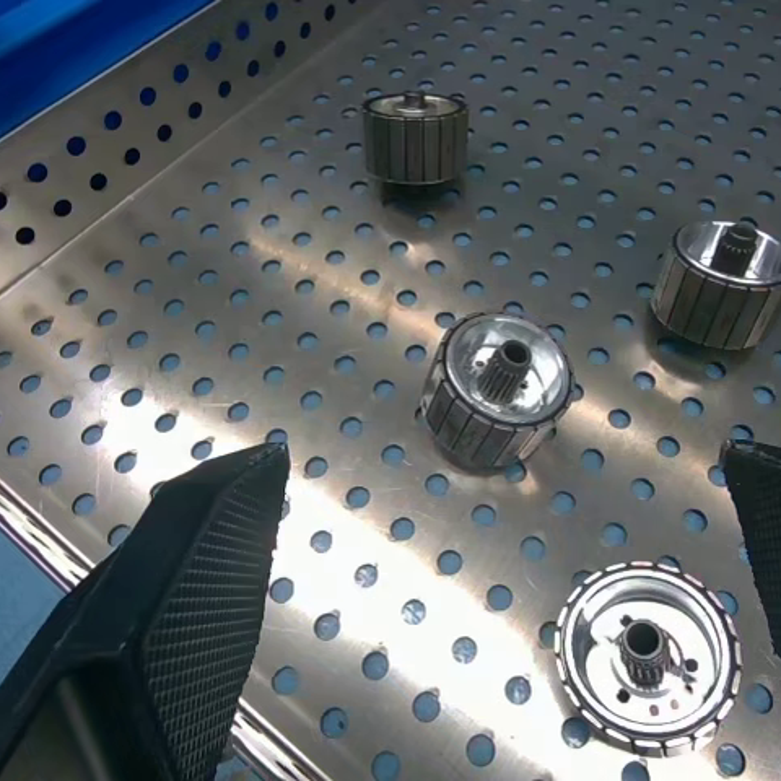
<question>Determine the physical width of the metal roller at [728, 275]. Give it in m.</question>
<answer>0.038 metres</answer>
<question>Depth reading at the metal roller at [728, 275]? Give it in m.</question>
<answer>0.189 metres</answer>
